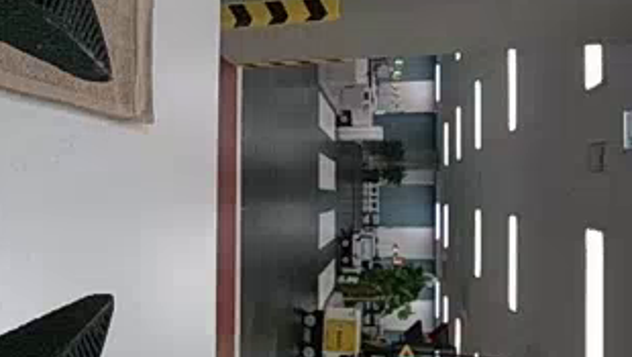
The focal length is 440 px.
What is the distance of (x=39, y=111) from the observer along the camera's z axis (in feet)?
0.974

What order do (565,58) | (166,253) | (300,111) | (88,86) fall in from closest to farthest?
1. (88,86)
2. (166,253)
3. (565,58)
4. (300,111)

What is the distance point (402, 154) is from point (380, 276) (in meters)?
2.661

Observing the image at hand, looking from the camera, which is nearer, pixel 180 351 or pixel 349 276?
pixel 180 351

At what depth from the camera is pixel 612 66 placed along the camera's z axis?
3527 mm

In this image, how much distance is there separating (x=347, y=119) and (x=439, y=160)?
221.1 centimetres

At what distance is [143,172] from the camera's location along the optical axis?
0.428 meters

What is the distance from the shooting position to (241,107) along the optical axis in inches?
126.58

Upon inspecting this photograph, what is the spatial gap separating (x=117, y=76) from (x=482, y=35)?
8.196 ft

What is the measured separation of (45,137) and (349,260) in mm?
9496

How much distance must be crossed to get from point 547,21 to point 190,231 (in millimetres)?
2382

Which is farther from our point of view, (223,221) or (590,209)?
(590,209)

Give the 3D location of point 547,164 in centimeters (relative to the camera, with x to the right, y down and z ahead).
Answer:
(246.5, -15.2, 490.1)

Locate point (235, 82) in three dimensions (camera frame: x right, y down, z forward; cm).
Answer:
(-56.8, -67.0, 307.7)

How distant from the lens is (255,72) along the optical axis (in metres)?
3.587

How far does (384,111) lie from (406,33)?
290.47 inches

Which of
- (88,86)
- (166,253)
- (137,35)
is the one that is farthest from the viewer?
(166,253)

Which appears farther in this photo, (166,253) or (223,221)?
(223,221)

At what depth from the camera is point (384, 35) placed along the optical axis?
2.477 m

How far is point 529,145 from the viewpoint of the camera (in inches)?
217.97

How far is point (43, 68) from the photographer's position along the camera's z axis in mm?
297

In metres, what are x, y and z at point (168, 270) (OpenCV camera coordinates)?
(-0.163, 0.101, 0.475)

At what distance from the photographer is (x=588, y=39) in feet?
8.480
